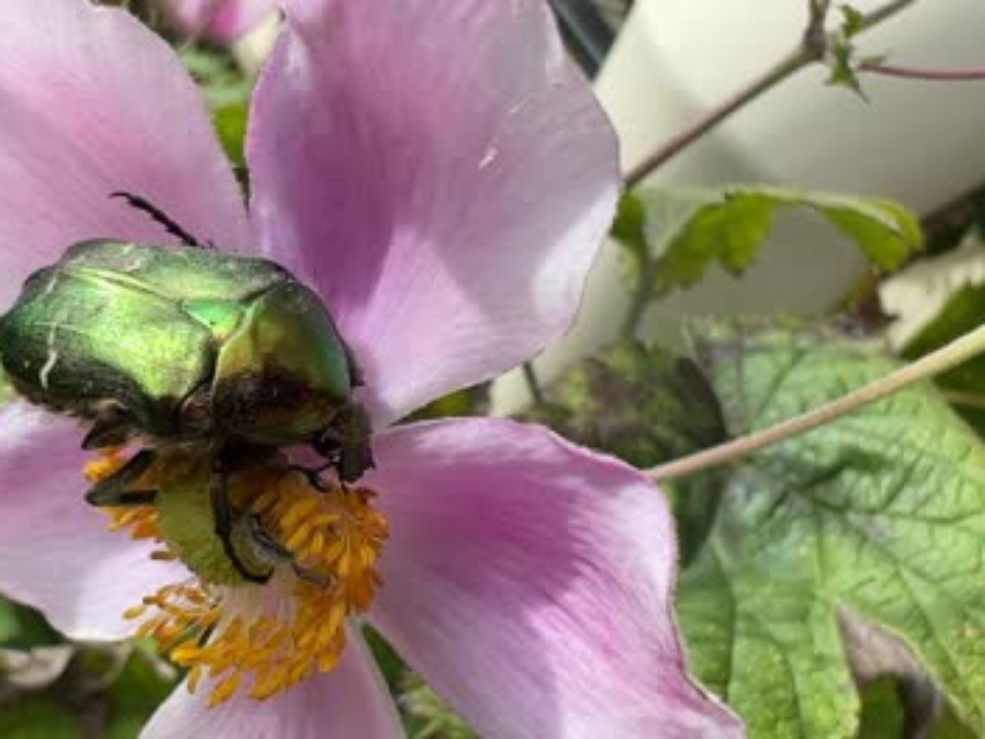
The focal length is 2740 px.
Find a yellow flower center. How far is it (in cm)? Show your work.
Location: (236, 606)
Edge pixels: (88, 477), (345, 620)
Size in the image = sqrt((345 - 88)^2 + (620 - 477)^2) = 294 px
True size: about 1.4 cm
Depth = focal length * true size / size in the image = 2740 * 1.4 / 294 = 13.0 cm
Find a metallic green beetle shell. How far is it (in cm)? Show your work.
Location: (177, 345)
Edge pixels: (4, 317), (353, 373)
Size in the image = sqrt((353 - 4)^2 + (373 - 317)^2) = 353 px
True size: about 1.5 cm
Depth = focal length * true size / size in the image = 2740 * 1.5 / 353 = 11.6 cm
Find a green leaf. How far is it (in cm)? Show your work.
Location: (745, 228)
Edge pixels: (614, 230), (916, 222)
Size in the image = sqrt((916 - 614)^2 + (230 - 222)^2) = 302 px
True size: about 1.8 cm
Depth = focal length * true size / size in the image = 2740 * 1.8 / 302 = 16.3 cm
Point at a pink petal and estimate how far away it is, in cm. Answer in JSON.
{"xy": [40, 527], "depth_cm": 13.8}
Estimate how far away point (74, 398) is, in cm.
11.5
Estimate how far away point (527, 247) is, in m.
0.119
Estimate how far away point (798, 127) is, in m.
0.168
